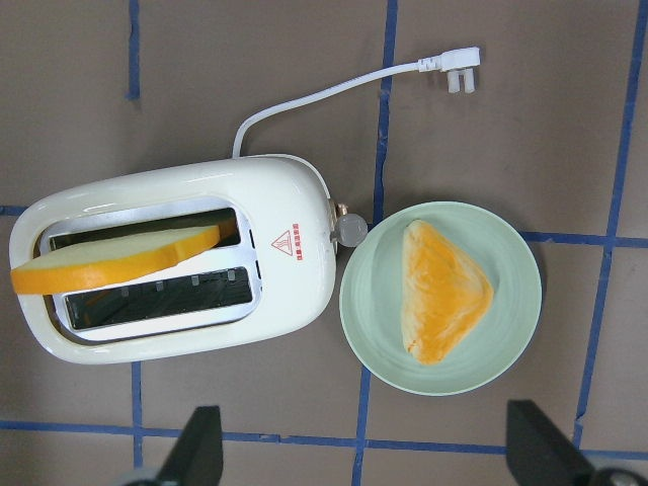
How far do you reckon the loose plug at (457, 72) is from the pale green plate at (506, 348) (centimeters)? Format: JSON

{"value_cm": 27.9}

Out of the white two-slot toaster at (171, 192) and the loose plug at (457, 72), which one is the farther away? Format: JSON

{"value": "loose plug"}

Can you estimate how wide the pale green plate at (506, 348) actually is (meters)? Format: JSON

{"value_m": 0.201}

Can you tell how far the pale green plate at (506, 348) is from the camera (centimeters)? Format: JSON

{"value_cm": 48.6}

